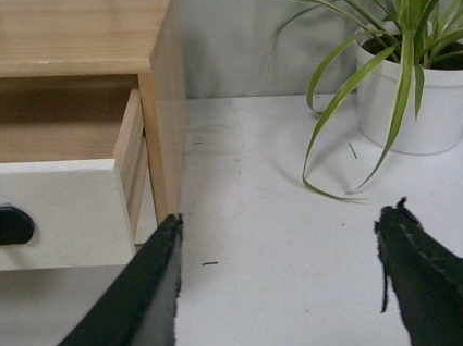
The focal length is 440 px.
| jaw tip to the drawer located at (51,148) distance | 31.0 cm. |
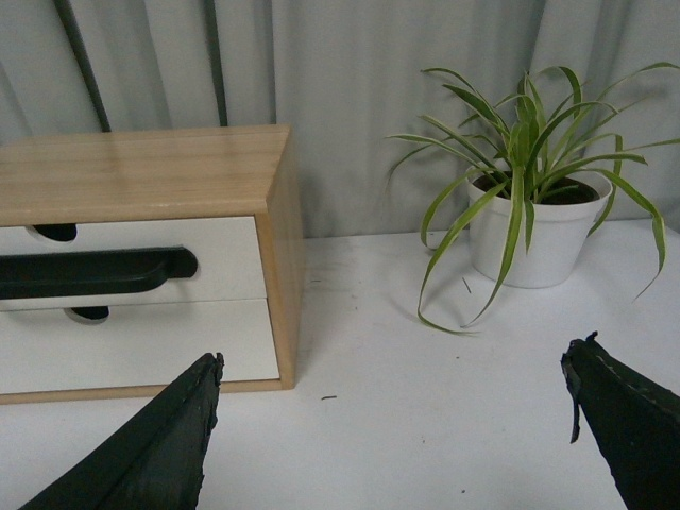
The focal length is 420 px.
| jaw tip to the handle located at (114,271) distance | 29.5 cm. |
